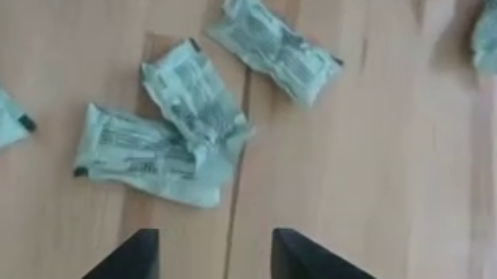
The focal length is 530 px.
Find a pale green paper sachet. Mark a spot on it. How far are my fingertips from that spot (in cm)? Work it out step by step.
Where the fingertips would meet: pixel (227, 258), depth ≈ 10.9 cm
Pale green paper sachet: pixel (250, 31), depth ≈ 21.2 cm
Forward = object depth − fingertip depth = 21.2 − 10.9 = 10.3 cm
Right of the fingertips ≈ 2.0 cm
Down from the fingertips ≈ -7.3 cm
Straight-line distance = √(forward² + right² + down²) = √(10.3² + 2.0² + (-7.3)²) = 12.8 cm
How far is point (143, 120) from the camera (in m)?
0.202
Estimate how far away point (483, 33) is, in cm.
24.7
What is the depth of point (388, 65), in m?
0.241
